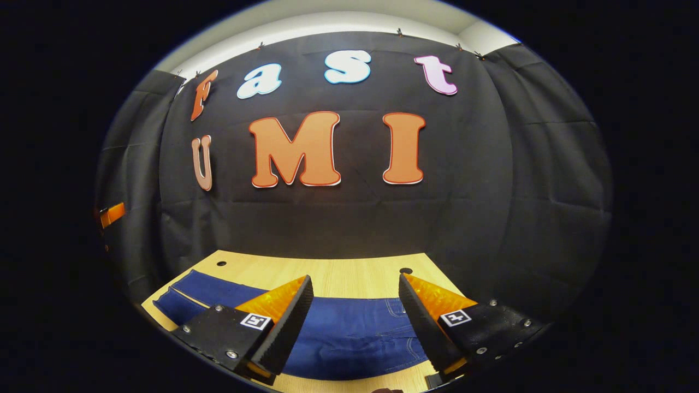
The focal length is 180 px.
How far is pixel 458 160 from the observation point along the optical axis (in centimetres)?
62.2

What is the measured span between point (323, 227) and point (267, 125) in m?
0.53

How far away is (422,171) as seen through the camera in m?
0.63

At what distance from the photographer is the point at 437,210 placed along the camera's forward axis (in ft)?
2.22

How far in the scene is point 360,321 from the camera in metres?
0.34

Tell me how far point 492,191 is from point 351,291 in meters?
0.72

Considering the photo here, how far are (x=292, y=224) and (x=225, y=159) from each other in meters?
0.46

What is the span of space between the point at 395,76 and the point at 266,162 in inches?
27.10

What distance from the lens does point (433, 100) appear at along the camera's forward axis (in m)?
0.58

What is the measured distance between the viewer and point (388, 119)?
1.907ft

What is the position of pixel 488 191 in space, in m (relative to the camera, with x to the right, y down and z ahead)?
(0.593, -0.046, 0.581)

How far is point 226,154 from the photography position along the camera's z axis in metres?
0.62

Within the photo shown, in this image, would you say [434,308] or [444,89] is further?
[444,89]

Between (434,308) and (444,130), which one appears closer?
(434,308)

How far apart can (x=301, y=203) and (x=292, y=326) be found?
0.60 metres

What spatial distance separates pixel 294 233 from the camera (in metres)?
0.69

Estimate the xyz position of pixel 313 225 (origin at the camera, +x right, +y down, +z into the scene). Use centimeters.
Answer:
(-14.7, 11.3, 68.2)

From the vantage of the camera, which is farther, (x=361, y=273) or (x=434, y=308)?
(x=361, y=273)

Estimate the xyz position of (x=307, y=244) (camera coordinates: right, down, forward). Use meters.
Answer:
(-0.182, 0.209, 0.706)

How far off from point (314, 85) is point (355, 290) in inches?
35.54

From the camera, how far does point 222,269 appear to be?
564 millimetres
